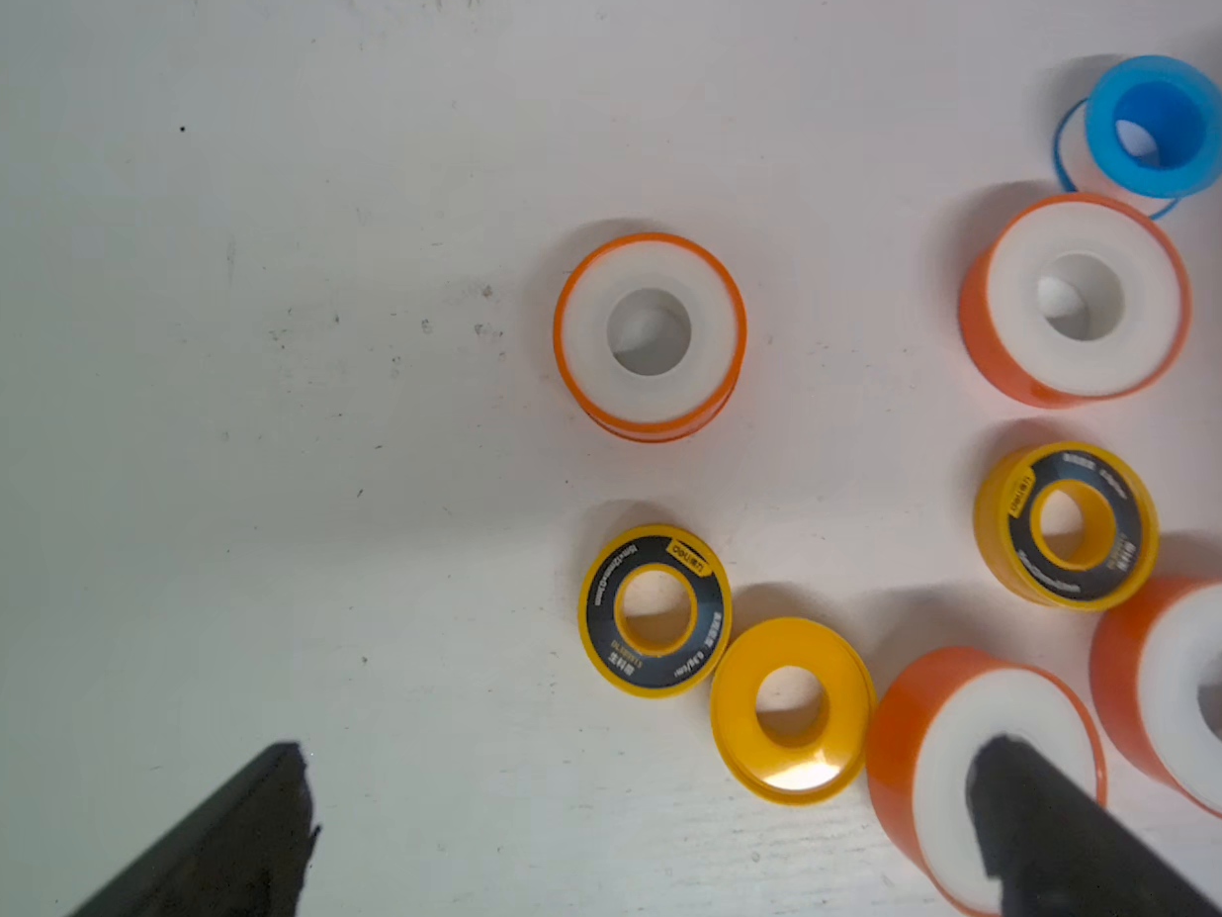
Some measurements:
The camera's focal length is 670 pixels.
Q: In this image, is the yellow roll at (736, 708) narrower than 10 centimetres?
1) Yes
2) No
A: 1
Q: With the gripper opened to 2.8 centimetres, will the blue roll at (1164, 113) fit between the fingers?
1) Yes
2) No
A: 2
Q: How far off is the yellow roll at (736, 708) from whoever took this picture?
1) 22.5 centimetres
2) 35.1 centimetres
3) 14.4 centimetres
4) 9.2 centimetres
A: 1
